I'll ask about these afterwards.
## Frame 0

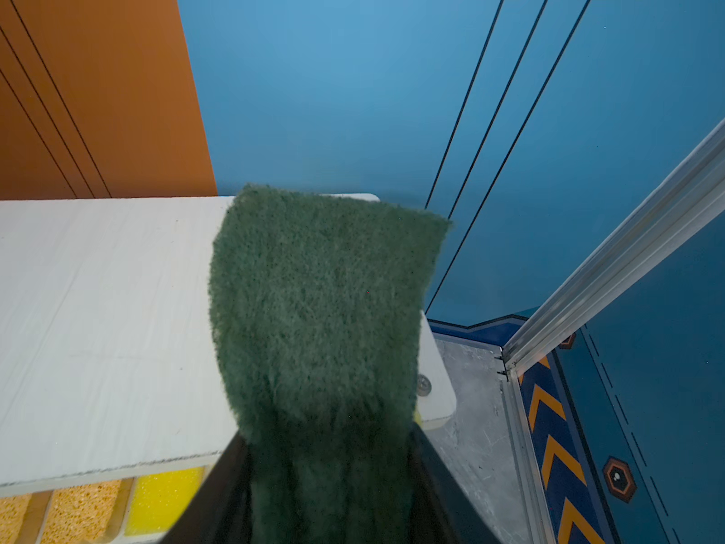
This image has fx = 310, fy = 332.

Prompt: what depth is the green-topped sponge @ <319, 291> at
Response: 0.087 metres

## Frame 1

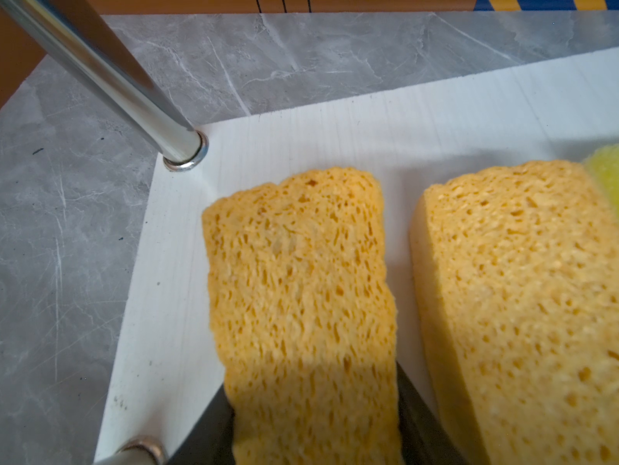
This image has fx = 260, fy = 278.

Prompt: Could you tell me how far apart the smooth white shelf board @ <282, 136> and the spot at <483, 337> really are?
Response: 0.142 metres

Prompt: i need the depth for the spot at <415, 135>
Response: 0.148 metres

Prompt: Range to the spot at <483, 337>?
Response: 0.080 metres

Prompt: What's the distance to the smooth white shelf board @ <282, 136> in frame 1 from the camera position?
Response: 0.165 metres

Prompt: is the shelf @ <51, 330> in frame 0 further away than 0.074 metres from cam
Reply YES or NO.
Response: YES

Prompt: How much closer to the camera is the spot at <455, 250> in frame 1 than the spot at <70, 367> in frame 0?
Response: 0.066 metres

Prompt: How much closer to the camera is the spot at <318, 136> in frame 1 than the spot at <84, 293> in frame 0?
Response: 0.025 metres

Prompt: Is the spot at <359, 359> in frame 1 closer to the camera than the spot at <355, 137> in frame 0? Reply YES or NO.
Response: YES

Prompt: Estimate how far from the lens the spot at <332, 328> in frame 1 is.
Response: 0.068 metres

